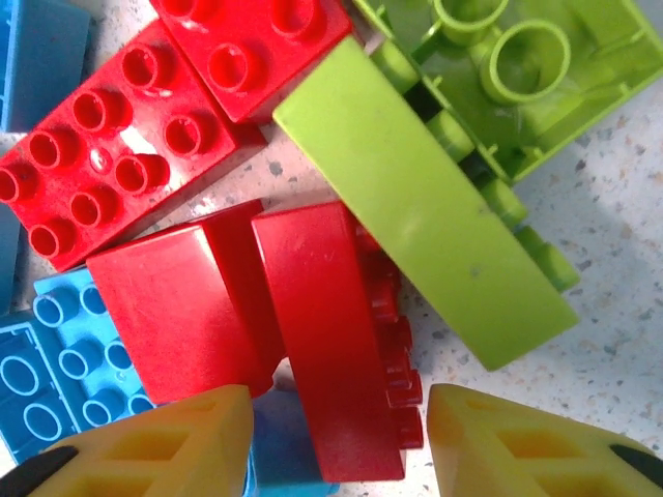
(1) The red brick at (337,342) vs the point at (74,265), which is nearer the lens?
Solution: The red brick at (337,342).
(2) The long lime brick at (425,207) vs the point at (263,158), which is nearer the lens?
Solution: The long lime brick at (425,207).
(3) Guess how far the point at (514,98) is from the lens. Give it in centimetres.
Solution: 7.3 cm.
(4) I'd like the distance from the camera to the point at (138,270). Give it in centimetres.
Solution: 8.9 cm.
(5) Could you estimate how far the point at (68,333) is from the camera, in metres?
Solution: 0.114 m.
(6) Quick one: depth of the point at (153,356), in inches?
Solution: 3.8 in.
